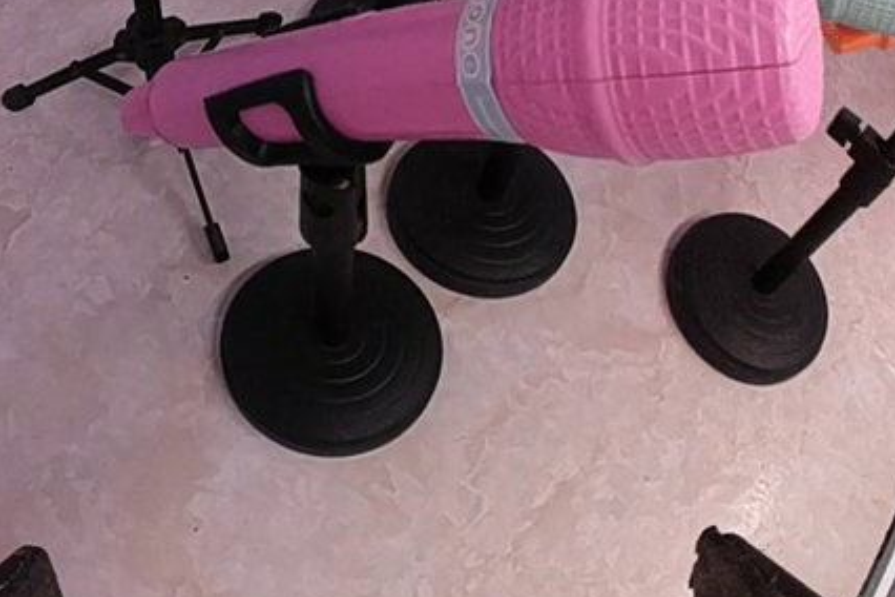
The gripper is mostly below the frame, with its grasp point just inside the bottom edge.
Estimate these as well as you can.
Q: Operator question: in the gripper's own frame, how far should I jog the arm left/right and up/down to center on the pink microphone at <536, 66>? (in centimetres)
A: It's 3.0 cm to the right and 5.4 cm up.
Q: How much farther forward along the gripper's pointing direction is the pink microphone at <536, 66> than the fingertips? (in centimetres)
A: About 7.2 cm along the axis.
